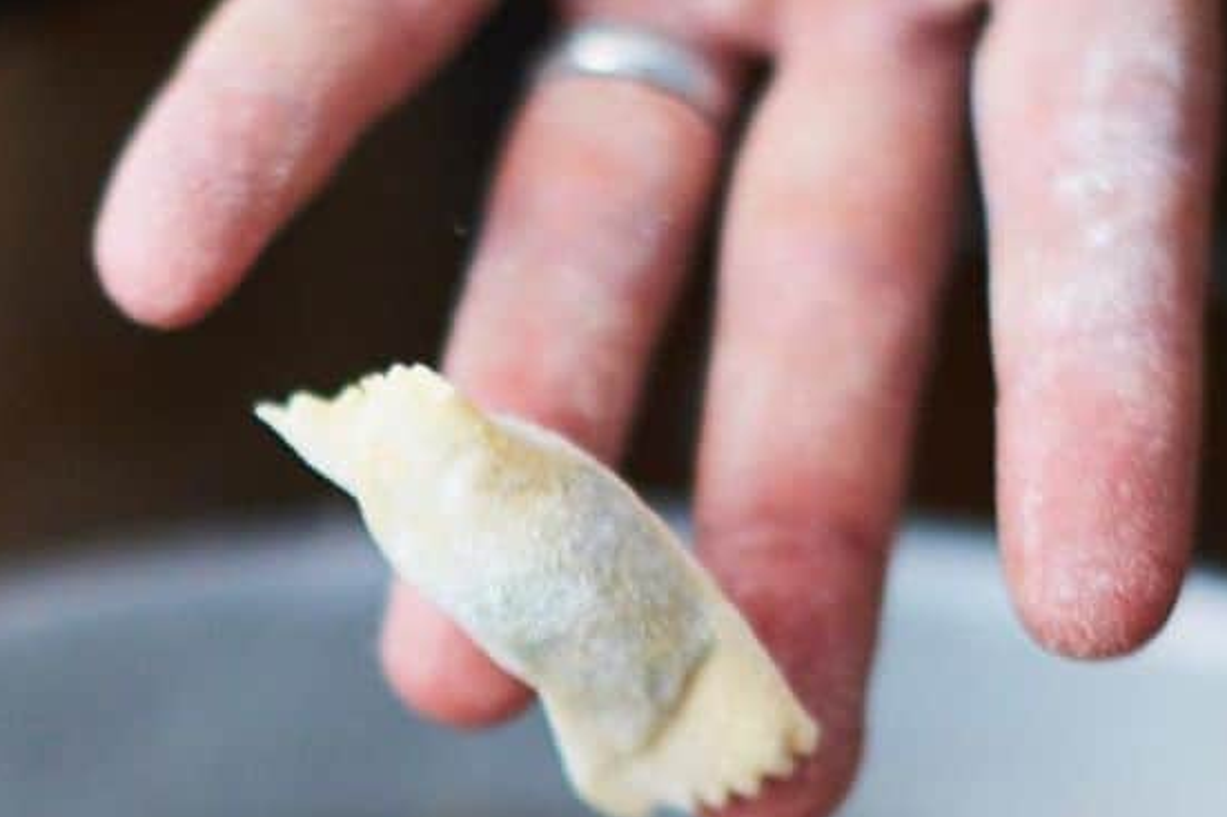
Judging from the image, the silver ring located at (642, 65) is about 2 centimetres long.
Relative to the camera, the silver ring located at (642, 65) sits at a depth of 43 centimetres.
